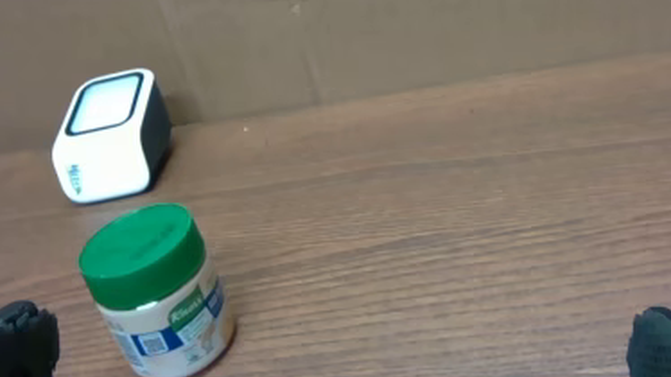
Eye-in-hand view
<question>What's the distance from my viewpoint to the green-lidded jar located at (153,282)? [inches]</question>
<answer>12.0 inches</answer>
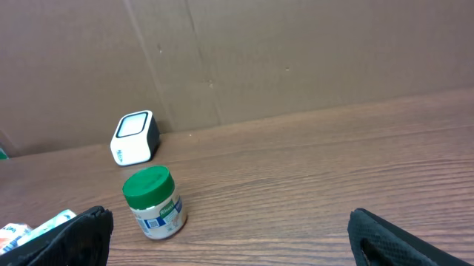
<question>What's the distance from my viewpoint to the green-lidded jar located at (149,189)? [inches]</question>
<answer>12.0 inches</answer>
